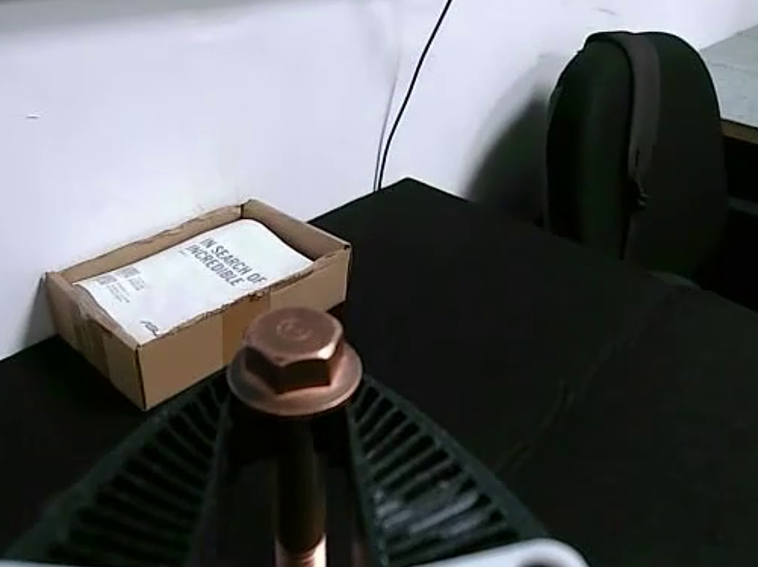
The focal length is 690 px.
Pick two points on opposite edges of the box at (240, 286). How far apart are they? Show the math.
Actual size ≈ 19.7 cm
Edge pixels: (75, 349), (350, 246)
Apparent size = √((350 − 75)² + (349 − 246)²) = 294 px
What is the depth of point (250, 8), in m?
0.490
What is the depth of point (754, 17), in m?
1.772
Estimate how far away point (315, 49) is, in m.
0.560
